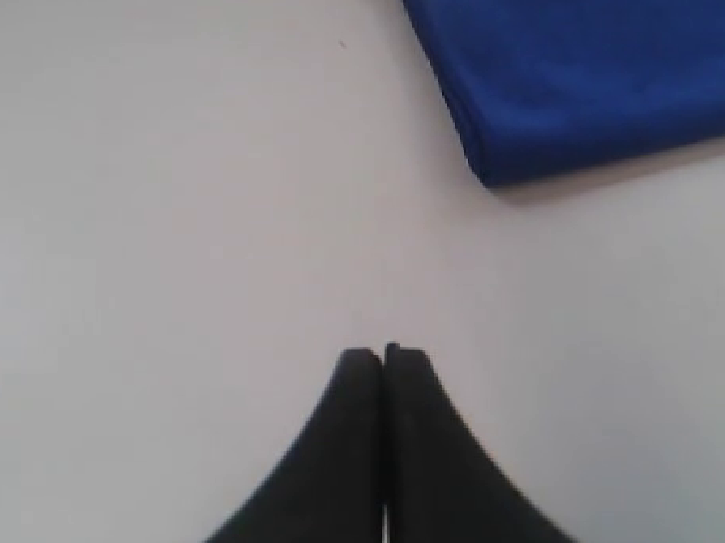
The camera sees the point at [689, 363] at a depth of 33 cm.
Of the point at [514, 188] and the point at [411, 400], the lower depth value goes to the point at [411, 400].
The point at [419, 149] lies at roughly 38 cm from the camera.
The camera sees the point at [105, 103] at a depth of 40 cm.
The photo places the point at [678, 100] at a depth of 37 cm.
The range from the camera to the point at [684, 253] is 36 cm.
